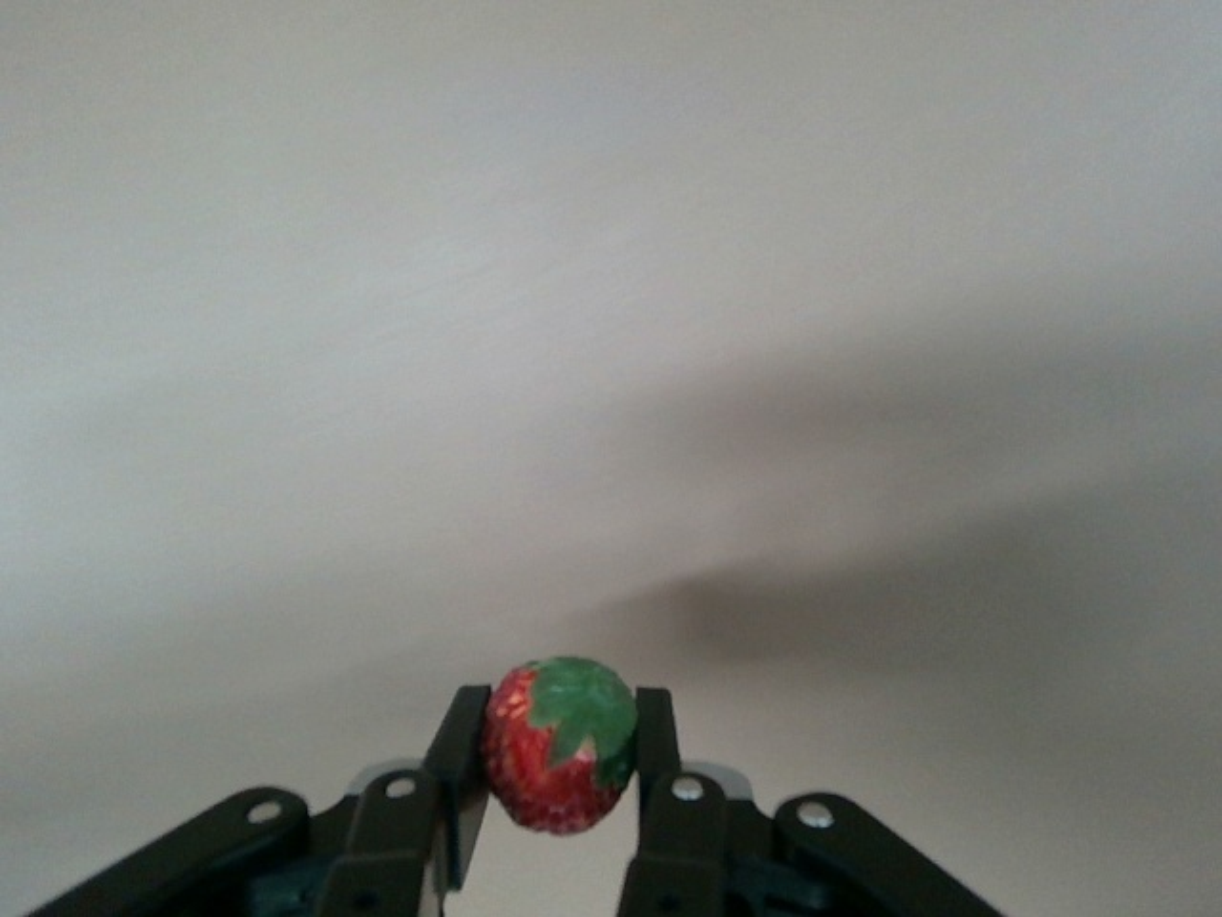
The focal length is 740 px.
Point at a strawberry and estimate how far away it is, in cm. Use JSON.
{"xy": [558, 744], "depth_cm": 13.6}
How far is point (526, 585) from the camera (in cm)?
23.5
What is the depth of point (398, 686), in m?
0.25
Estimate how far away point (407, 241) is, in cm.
21.9
